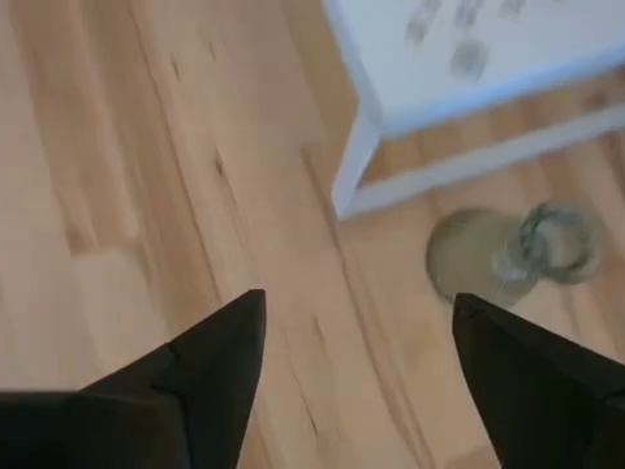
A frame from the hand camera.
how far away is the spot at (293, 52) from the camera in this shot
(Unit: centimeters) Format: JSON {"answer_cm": 28.5}
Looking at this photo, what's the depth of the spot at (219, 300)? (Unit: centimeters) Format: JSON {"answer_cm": 25.8}
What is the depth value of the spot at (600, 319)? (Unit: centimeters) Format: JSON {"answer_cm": 26.8}
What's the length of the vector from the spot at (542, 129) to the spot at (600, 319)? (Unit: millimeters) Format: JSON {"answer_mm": 131}
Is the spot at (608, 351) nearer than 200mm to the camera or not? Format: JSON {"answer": false}
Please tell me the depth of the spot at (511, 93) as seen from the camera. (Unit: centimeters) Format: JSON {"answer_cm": 12.9}
